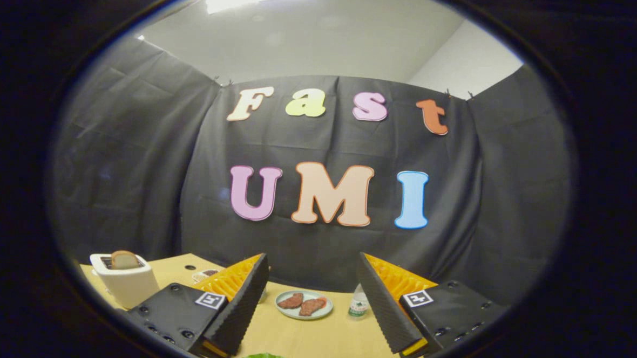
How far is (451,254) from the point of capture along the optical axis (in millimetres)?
589

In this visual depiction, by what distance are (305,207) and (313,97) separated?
2.136 ft

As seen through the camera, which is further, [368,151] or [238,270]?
[368,151]

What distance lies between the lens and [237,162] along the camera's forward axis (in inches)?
33.48

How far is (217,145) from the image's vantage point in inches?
34.79

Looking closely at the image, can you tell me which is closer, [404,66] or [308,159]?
[308,159]

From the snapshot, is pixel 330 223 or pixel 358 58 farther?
pixel 358 58

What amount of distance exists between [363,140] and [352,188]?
0.26 m

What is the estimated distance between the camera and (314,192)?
763 millimetres

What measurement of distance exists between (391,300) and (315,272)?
766 mm

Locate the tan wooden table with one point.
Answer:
[312,340]

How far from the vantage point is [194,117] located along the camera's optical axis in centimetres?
89.3

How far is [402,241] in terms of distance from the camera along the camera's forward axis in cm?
66.8

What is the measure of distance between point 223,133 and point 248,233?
0.66m

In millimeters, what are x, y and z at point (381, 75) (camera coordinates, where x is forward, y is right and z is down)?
(1575, 711, -1358)

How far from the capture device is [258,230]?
2.527 ft

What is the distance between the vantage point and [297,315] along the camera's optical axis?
40.5 centimetres

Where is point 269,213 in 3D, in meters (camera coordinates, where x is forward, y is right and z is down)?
(0.778, -0.228, 0.182)
